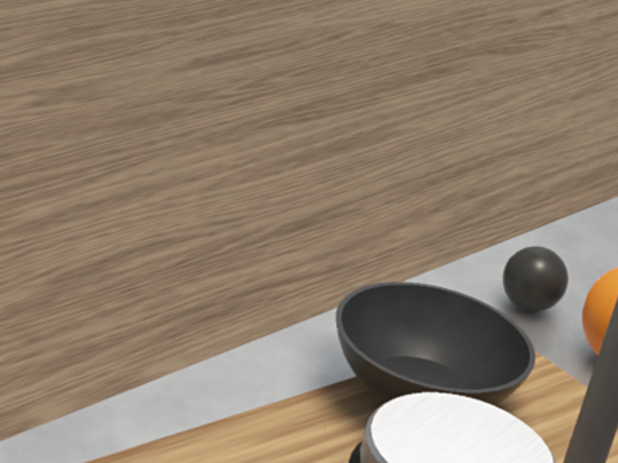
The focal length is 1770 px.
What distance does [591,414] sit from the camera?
0.832m

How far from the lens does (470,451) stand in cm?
69.8

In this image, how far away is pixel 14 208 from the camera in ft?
8.051

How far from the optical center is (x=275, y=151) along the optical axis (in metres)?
2.788

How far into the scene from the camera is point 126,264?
93.66 inches

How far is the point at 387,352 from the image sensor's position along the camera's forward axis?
0.994 meters
